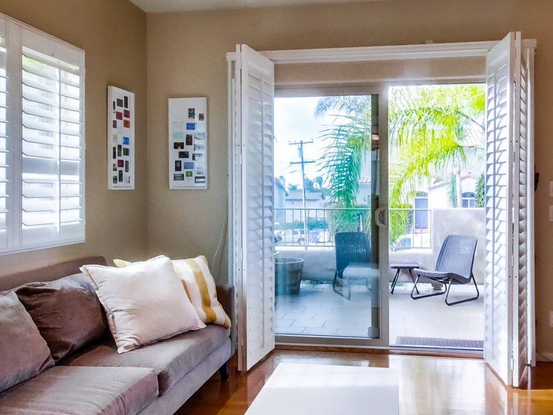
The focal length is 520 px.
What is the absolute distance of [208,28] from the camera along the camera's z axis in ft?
13.3

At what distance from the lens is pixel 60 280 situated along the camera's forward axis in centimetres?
271

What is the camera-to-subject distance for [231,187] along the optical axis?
354 centimetres

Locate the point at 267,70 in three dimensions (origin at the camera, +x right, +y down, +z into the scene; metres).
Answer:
(-0.05, -0.98, 3.77)

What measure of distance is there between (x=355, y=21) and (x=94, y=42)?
71.5 inches

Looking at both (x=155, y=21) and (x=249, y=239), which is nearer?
(x=249, y=239)

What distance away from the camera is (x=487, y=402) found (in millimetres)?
2829

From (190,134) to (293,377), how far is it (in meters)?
2.36

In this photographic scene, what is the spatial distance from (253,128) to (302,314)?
156cm

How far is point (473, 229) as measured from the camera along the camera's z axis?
19.9 feet

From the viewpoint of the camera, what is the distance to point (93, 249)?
3.42 m

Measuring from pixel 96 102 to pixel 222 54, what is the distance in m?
1.06

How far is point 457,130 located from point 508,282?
147 inches

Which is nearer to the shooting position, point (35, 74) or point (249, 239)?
point (35, 74)

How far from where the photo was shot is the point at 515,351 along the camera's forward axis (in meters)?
3.04

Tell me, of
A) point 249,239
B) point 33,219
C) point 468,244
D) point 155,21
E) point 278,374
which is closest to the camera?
point 278,374

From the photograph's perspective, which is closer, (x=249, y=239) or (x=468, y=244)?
(x=249, y=239)

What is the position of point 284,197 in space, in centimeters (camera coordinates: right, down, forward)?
(7, -7, 408)

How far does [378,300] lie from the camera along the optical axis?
3906 mm

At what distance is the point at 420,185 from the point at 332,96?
116 inches

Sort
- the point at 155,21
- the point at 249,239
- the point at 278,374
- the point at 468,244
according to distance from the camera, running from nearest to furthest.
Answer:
the point at 278,374, the point at 249,239, the point at 155,21, the point at 468,244

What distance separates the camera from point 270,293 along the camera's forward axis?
3.78 metres

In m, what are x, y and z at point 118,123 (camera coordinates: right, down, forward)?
(-1.08, -0.58, 3.71)
